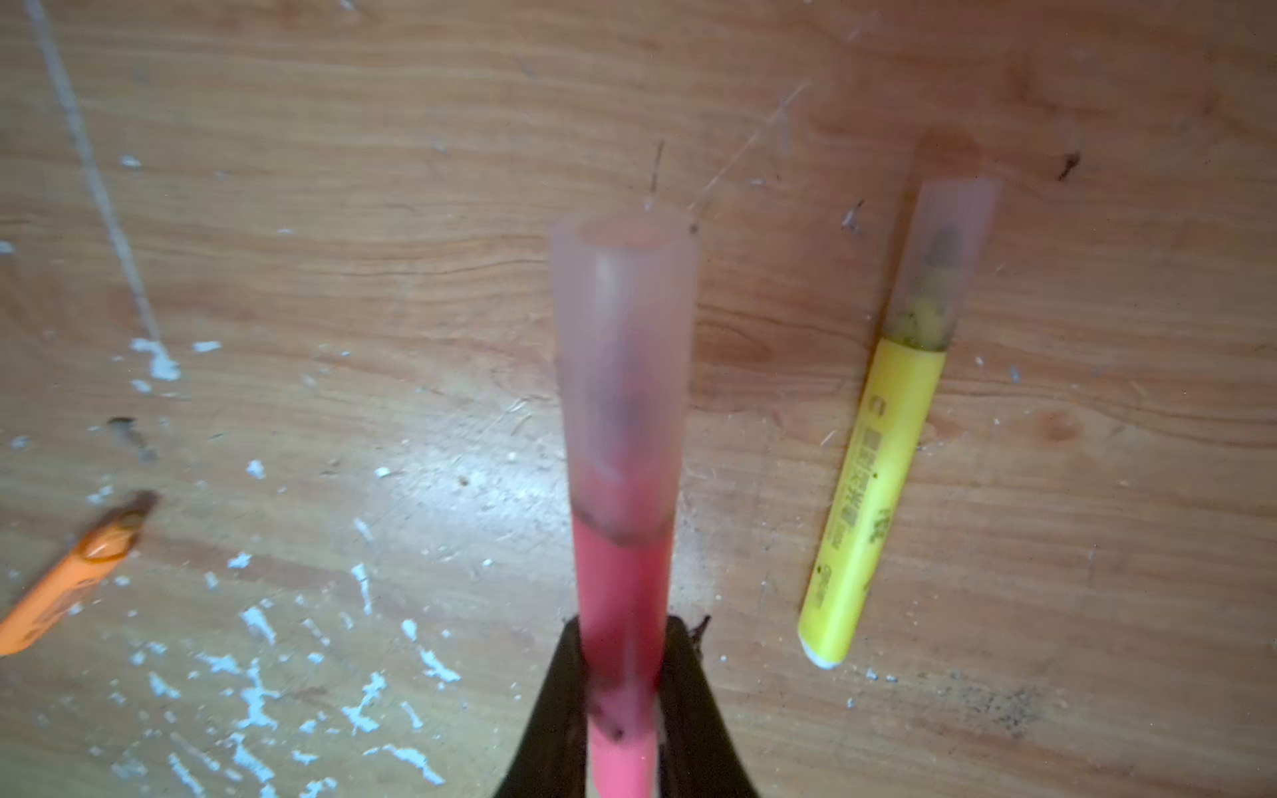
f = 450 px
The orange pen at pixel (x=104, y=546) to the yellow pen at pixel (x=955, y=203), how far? Roughly 11.7 inches in a straight line.
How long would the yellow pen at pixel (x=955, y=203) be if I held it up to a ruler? close to 5.2 inches
